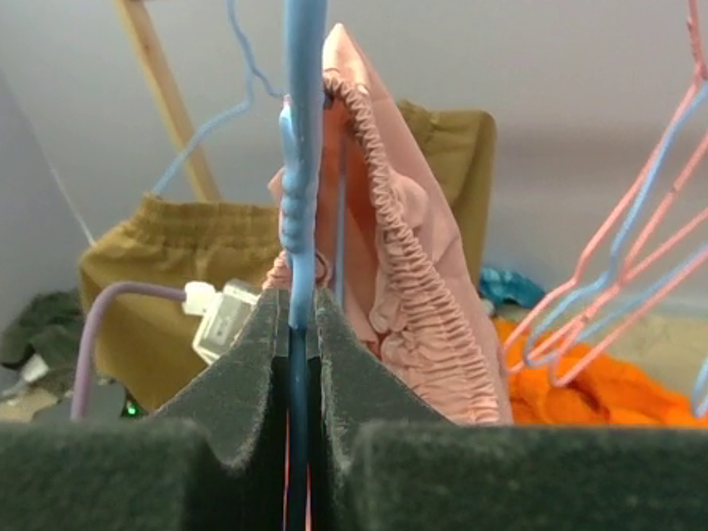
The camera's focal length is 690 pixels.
point x=222, y=389 distance to camera: 0.09 meters.
point x=208, y=138 distance to camera: 0.99 meters.
point x=154, y=309 distance to camera: 0.58 meters.
point x=532, y=336 distance to camera: 0.72 meters.
point x=8, y=317 distance to camera: 1.10 meters.
